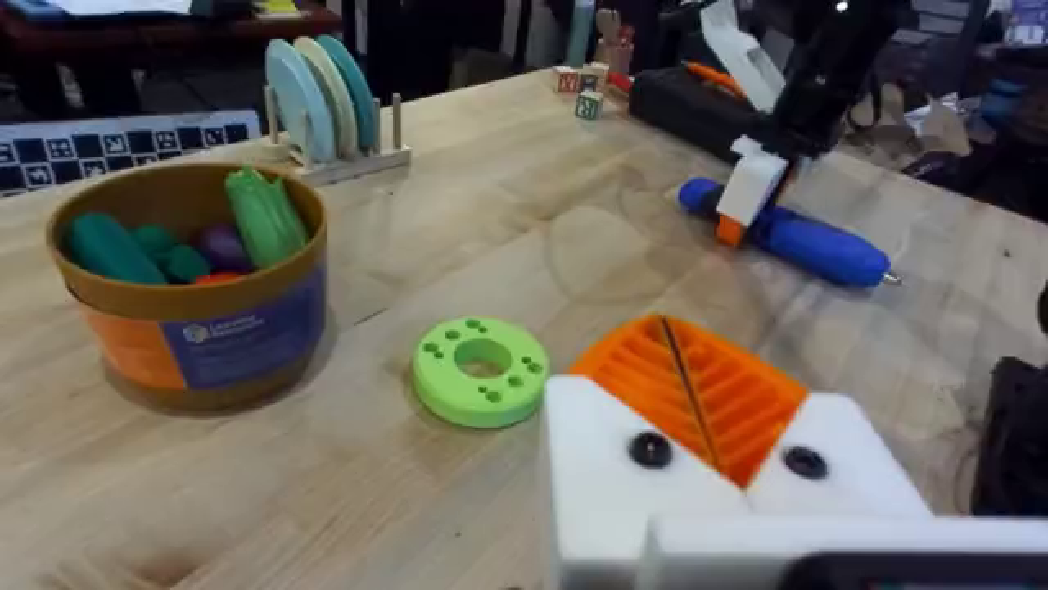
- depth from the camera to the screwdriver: 54.1 cm.
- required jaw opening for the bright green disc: 8.5 cm.
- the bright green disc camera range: 41.0 cm.
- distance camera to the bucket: 30.7 cm.
